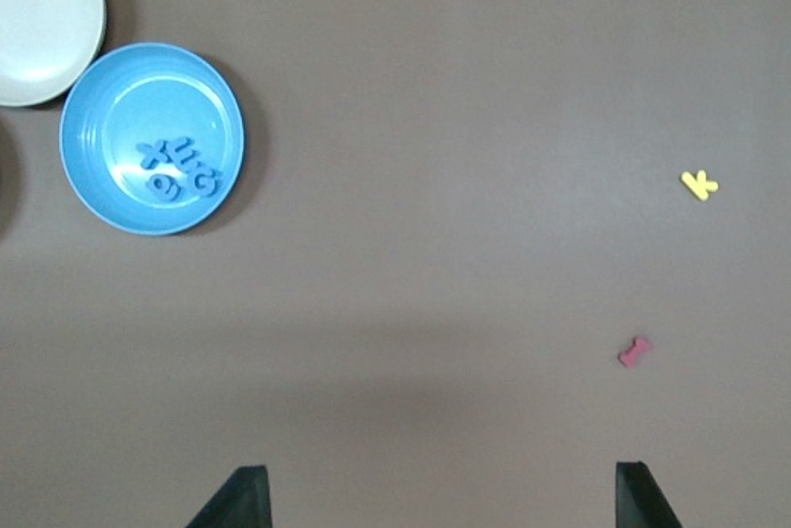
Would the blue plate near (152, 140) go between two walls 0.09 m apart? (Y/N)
N
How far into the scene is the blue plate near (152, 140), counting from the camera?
about 0.626 m
